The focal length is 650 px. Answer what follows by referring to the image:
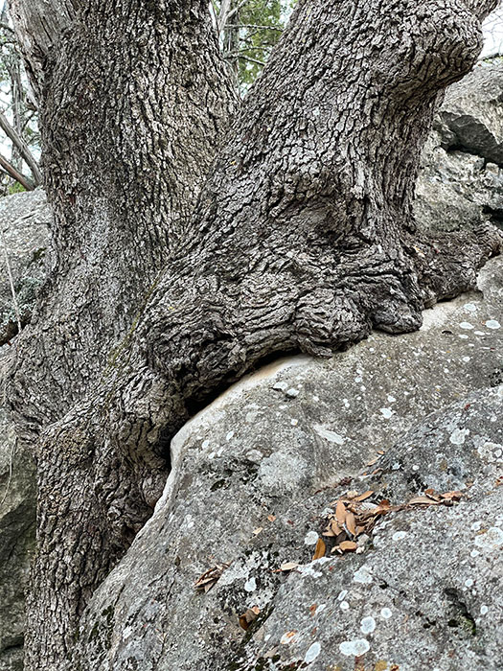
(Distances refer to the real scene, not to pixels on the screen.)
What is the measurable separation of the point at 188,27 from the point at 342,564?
318 cm

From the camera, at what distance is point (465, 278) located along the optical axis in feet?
10.9

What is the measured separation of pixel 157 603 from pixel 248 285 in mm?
1387

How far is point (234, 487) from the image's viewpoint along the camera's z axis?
2.46m

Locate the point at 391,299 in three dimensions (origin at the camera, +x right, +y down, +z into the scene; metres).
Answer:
(0.65, -0.17, 3.02)

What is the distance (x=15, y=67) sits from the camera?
9.38m

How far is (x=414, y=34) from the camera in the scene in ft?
9.00

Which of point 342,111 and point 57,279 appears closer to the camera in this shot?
point 342,111

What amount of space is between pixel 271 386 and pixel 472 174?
2975mm

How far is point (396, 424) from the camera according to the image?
2652mm

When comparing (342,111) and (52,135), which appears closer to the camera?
(342,111)

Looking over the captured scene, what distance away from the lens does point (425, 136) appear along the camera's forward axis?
325 centimetres

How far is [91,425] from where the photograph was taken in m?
3.26

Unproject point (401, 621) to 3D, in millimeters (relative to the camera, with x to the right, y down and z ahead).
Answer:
(354, 674, 1539)

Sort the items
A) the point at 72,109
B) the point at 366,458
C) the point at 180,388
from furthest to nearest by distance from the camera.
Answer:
1. the point at 72,109
2. the point at 180,388
3. the point at 366,458

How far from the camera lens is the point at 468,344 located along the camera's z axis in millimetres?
3057

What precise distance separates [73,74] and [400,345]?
245 cm

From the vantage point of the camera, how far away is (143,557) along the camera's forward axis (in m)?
2.49

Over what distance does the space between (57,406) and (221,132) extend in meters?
1.94

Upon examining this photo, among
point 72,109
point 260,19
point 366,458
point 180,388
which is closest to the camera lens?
point 366,458

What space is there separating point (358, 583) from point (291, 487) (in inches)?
28.9

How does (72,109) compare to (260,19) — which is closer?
(72,109)

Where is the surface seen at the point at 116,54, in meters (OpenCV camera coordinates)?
(-0.76, -1.59, 3.70)
